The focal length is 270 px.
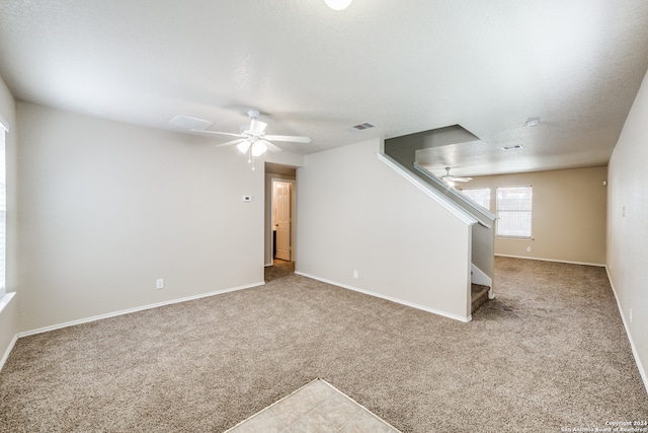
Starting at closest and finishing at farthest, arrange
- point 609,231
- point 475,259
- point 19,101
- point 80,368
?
point 80,368 → point 19,101 → point 475,259 → point 609,231

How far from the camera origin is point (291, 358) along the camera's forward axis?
2.58 meters

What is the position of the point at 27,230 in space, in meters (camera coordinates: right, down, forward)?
(-3.27, 0.16, 3.02)

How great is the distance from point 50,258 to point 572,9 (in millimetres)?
5099

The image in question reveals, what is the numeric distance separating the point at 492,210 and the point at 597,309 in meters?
4.83

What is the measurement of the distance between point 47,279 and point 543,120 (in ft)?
20.3

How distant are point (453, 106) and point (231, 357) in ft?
11.3

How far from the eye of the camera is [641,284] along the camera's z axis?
2.37m

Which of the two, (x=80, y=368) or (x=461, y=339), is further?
(x=461, y=339)

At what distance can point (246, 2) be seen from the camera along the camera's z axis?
153 cm

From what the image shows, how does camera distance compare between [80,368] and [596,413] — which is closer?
[596,413]

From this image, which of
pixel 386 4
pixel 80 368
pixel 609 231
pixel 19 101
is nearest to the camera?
pixel 386 4

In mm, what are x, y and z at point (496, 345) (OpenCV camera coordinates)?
(1805, 1345, 2859)

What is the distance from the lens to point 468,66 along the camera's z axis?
2178 mm

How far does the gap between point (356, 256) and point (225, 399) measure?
3.09 meters

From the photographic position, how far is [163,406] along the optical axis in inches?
77.0

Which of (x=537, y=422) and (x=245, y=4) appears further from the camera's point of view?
(x=537, y=422)

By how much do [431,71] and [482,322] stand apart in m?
2.98

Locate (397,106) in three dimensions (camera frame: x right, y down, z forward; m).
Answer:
(0.82, -1.21, 3.04)

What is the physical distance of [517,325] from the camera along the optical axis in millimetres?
3371

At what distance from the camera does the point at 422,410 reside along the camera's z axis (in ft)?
6.30

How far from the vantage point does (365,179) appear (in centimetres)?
460

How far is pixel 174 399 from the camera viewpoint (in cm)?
203
